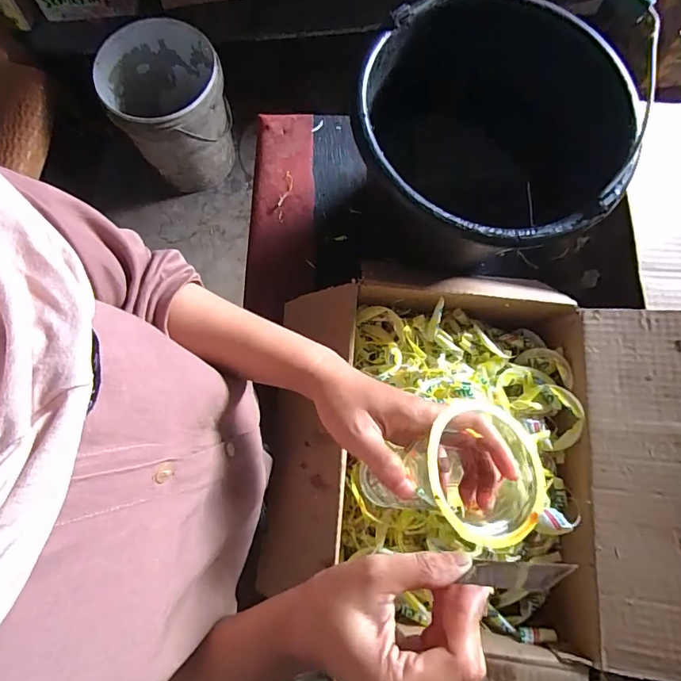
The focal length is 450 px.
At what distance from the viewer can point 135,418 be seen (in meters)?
0.232

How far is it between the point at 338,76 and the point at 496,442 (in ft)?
4.596

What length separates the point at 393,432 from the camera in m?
0.287

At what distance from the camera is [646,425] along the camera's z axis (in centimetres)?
46.2

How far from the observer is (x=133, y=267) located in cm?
32.4

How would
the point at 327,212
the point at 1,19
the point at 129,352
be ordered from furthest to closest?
1. the point at 1,19
2. the point at 327,212
3. the point at 129,352

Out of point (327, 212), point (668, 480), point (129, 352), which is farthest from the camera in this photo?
point (327, 212)

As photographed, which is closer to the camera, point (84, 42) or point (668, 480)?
point (668, 480)

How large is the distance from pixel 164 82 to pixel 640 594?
1416 millimetres

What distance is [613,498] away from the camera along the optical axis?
45.5 cm

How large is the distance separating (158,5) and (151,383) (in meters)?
1.325

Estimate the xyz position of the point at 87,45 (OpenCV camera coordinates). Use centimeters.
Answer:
(-66.6, -77.7, 108.3)

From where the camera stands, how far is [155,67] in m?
1.136

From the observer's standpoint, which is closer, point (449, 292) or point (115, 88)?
point (449, 292)

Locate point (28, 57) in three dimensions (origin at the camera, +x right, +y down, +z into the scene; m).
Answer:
(-0.814, -0.740, 1.067)

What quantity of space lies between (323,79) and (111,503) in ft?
4.751

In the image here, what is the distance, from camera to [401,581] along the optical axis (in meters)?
0.241

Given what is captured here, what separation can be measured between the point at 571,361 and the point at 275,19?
1193mm

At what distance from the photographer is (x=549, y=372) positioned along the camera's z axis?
50.7cm

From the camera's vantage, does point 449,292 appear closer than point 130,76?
Yes

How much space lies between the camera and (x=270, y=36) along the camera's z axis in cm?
119.7

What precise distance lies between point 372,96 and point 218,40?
40.22 inches

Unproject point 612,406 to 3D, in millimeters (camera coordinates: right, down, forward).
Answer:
(268, 63, 470)
